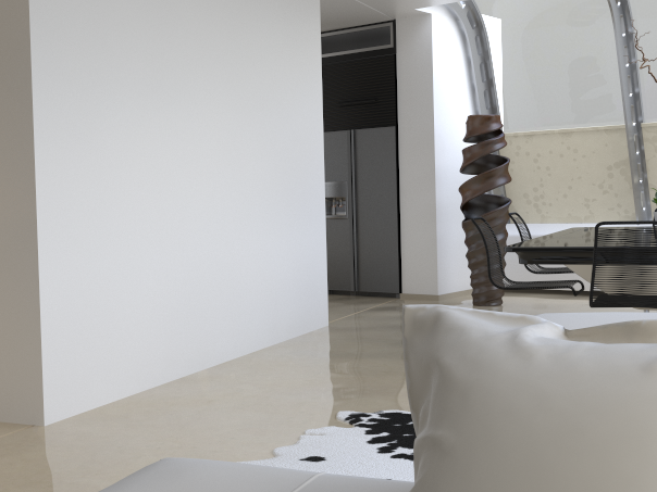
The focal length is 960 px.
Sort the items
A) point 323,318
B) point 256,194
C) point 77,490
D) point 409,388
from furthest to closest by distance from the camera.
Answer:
point 323,318
point 256,194
point 77,490
point 409,388

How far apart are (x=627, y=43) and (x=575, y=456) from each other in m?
9.25

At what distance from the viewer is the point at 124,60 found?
5315 millimetres

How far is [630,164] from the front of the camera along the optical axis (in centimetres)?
981

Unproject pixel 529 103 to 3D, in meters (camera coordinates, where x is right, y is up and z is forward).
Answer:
(2.13, 1.52, 10.50)

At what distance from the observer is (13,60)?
4590 millimetres

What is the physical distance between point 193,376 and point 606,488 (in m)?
5.04

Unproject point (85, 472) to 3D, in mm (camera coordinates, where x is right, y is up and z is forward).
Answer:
(-979, -917, 3834)

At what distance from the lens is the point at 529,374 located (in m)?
1.19

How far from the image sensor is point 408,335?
1465 mm

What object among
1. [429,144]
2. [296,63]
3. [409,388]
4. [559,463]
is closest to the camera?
[559,463]

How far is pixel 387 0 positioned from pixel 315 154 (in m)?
1.99

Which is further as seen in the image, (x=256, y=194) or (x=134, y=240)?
(x=256, y=194)

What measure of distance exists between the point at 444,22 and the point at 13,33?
20.3 ft

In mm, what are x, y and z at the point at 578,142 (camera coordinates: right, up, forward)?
(2576, 1075, 10268)

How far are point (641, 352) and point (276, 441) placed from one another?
330cm

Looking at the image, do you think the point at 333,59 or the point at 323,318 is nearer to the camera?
the point at 323,318

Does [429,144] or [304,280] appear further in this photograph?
[429,144]

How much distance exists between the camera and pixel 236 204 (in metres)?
6.60

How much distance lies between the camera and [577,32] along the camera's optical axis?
9959 millimetres

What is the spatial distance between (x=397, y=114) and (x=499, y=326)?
29.1ft

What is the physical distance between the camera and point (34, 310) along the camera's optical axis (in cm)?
463

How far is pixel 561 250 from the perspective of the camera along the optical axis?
5682mm
